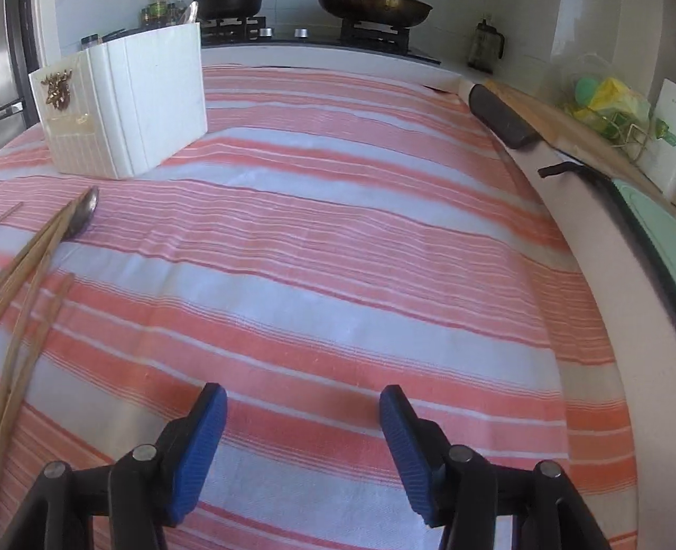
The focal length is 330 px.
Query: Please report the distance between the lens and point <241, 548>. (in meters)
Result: Its depth is about 0.077 meters.
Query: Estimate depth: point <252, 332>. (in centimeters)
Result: About 14.0 centimeters from the camera.
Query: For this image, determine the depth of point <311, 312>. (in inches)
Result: 6.0 inches from the camera.
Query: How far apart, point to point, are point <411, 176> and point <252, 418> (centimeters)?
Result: approx 22.3 centimeters
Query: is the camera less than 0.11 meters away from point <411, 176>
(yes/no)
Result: No
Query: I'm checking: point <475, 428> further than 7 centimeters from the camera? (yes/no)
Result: Yes
